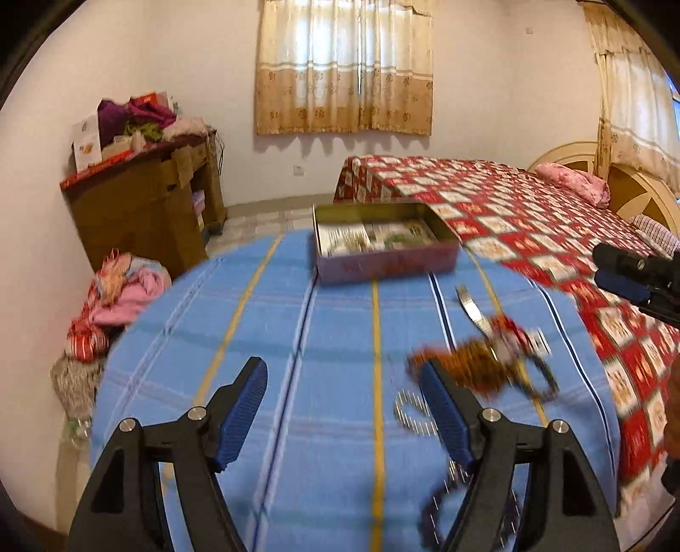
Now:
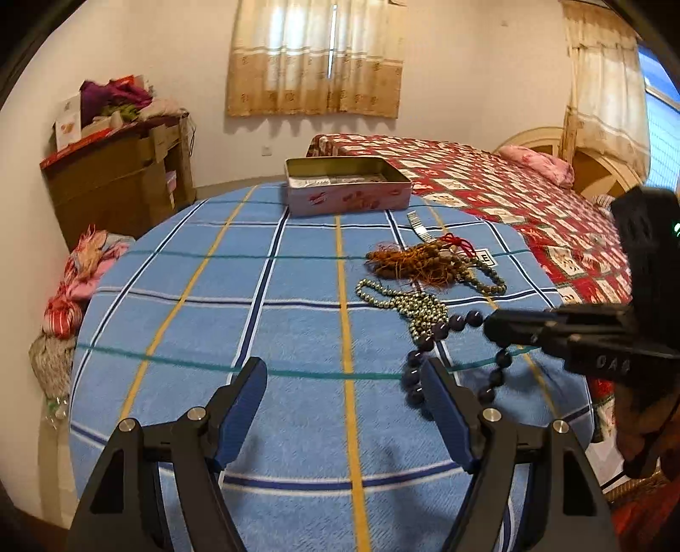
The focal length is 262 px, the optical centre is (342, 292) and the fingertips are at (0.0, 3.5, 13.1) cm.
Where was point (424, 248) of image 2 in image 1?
[477, 352]
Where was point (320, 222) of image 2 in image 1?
[354, 295]
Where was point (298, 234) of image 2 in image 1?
[329, 317]
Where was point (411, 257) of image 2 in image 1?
[461, 364]
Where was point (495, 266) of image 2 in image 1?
[549, 357]
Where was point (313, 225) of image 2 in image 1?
[347, 300]
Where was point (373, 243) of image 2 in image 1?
[417, 338]
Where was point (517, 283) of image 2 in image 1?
[569, 380]
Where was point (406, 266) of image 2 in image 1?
[454, 372]
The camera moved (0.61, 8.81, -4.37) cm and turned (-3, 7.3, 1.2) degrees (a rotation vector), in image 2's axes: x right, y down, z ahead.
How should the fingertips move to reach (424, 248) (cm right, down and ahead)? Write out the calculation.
In image 1: (477, 352)
Lens distortion: too large to triangulate
Estimated depth ≈ 27.3 cm
Right of the camera ≈ 8.9 cm
Down from the camera ≈ -4.9 cm
From the fingertips = (right, down, depth) − fingertips = (8.9, -4.9, 27.3) − (0.0, 3.5, 13.1) = (8.9, -8.4, 14.2) cm
If I closed now, would that point be between the fingertips? no
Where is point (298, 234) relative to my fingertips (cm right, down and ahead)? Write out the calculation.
In image 1: (329, 317)
Lens distortion: small
Corrected for the turn = (329, 317) rotated by (3, -7.3, -1.2) degrees = (296, 304)
Shift in y = 304 − 234 = 70 px
Pixels from centre = 304 − 292 = 12 px
Depth = (focal length × move down − pixels from centre × move ahead) ÷ shift = (262 × 8.81 − 12 × (-4.37)) ÷ 70 = (2308.22 − (-52.44)) ÷ 70 = 2360.66 ÷ 70 = 33.7 cm
Right of the camera ≈ -5.9 cm
Down from the camera ≈ -7.8 cm
From the fingertips = (right, down, depth) − fingertips = (-5.9, -7.8, 33.7) − (0.0, 3.5, 13.1) = (-5.9, -11.3, 20.6) cm
If I closed now, would that point be between the fingertips? no
